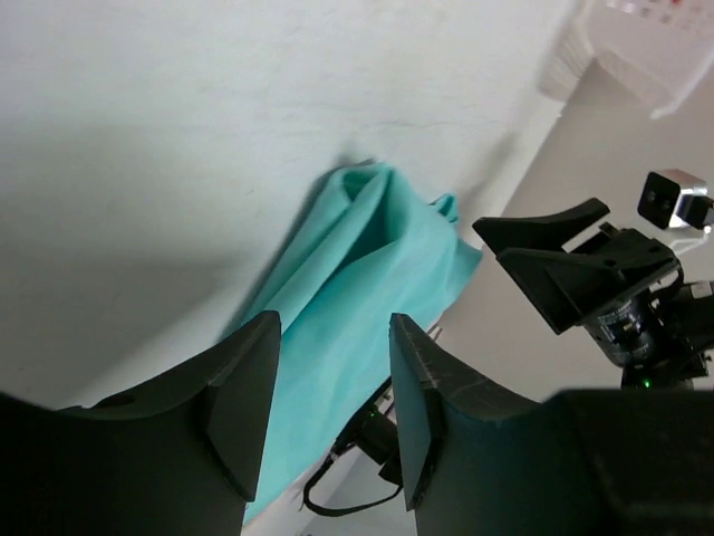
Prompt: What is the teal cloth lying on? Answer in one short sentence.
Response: The teal cloth is lying on a white tabletop.

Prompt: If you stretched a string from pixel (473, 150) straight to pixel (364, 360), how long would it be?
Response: roughly 7.2 inches

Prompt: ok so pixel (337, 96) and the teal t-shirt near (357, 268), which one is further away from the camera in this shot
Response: the teal t-shirt near (357, 268)

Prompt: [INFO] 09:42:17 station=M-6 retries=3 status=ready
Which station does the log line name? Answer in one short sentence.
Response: The log line names station M-6.

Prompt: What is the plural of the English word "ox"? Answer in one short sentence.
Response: The plural of "ox" is "oxen".

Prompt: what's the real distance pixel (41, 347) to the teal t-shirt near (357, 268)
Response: roughly 5.2 inches

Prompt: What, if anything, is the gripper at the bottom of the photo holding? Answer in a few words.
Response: Nothing, its jaws look open

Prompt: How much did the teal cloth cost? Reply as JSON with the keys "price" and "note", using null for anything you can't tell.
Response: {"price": null, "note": "The photo does not show what the cloth cost."}

